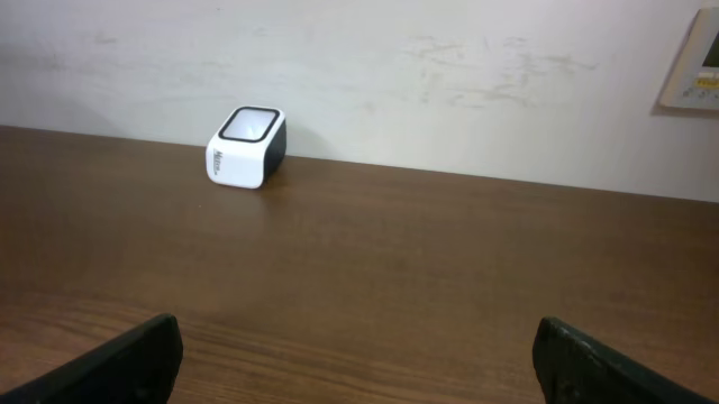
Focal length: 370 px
Input: Could you work out the distance between the spot at (52, 273) and the spot at (33, 108) (m)? A rough figure will do.
Output: 0.53 m.
Input: Report the depth value at the spot at (33, 108). (Unit: m) A rough figure will do.
Output: 0.70 m.
Input: how far away is the spot at (36, 99) from the camera in this shot
(Unit: m) A rough figure will do.
Output: 0.69 m.
Input: Depth difference? the spot at (535, 190) vs. the spot at (52, 273). (Unit: m) A rough figure will do.
Output: 0.23 m.
Input: What distance separates the spot at (56, 90) from the camera (m)? A rough figure will do.
Output: 0.67 m.
Input: What's the depth of the spot at (224, 209) in this frame (m)? A rough figure will do.
Output: 0.48 m.
Input: Depth reading at the spot at (297, 47) (m)? A rough figure will do.
Output: 0.57 m.
